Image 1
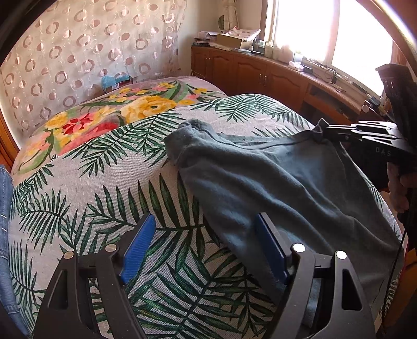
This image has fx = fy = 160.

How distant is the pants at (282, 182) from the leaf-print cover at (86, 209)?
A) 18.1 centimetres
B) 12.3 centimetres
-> A)
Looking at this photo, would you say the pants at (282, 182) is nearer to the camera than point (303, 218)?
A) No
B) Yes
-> A)
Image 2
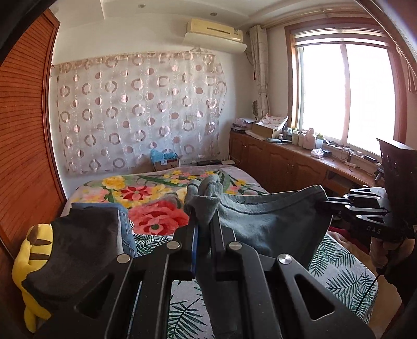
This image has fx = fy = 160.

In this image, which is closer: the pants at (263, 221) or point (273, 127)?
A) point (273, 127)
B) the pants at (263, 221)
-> B)
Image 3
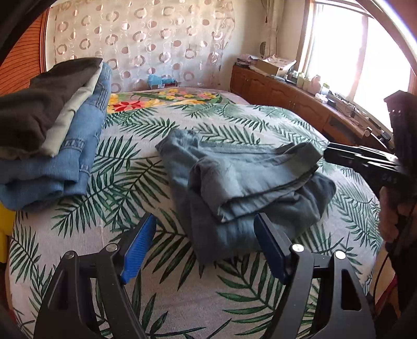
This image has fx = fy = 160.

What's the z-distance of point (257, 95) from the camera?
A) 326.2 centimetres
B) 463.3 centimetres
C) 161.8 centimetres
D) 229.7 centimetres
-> C)
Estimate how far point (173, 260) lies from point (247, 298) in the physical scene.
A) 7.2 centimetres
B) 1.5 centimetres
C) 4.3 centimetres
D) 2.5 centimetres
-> A)
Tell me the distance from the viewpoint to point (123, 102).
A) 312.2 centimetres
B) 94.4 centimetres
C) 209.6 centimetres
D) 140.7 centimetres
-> B)
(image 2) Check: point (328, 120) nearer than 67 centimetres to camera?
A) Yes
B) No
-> B)
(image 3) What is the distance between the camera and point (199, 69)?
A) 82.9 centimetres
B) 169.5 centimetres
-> B)
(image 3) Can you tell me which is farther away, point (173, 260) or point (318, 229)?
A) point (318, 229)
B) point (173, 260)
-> A)
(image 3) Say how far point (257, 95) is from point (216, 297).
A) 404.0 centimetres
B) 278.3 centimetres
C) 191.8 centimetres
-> C)
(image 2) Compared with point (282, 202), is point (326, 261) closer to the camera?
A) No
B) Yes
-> A)
